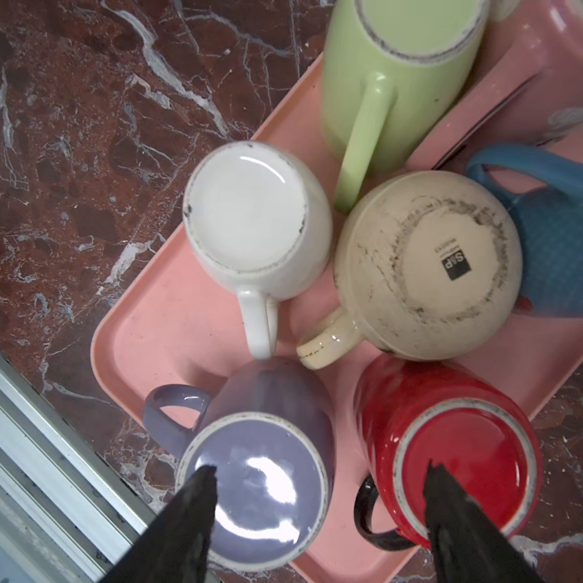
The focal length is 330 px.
<question>Work out how far left or right the purple mug @ (262, 434) is from the claw. Tell me briefly.</question>
<answer>2.4 cm to the left or so.</answer>
<question>How far does the cream mug @ (427, 265) sit to either side of the jaws? Answer in a sentence.</question>
<answer>It comes to 5.3 cm to the right.</answer>
<question>In the wrist camera, up or down from the end effector centerline, how far is the pink mug @ (570, 57)? Tell me briefly.</question>
<answer>Looks like 10.7 cm up.</answer>
<question>how much up/down does the arm need to go, in the gripper's own frame, to face the cream mug @ (427, 265) straight on
Answer in a sentence.</question>
<answer>Shift 3.0 cm up to line up.</answer>
<question>Give me the range from the camera to the green mug @ (402, 47). Tell me briefly.</question>
<answer>Close to 13.6 cm.</answer>
<question>what's the forward distance to the tray @ (168, 334) from the fingertips along the tool axis
Answer in a sentence.</question>
<answer>That'd be 14.3 cm.</answer>
<question>I need to center on the red mug @ (431, 414). Shift left or right? Tell me briefly.</question>
<answer>From what I can see, right.</answer>
